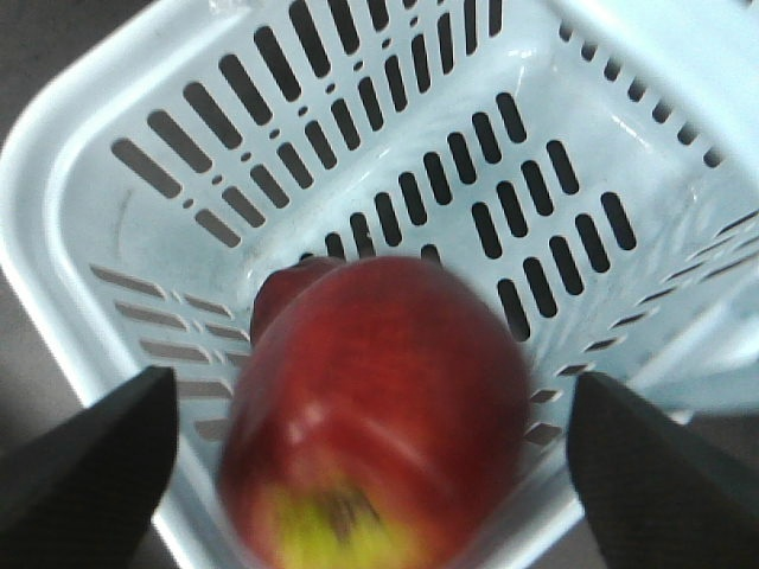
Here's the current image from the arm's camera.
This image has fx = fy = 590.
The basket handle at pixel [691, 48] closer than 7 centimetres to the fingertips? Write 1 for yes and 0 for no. 0
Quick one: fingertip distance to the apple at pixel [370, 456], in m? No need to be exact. 0.01 metres.
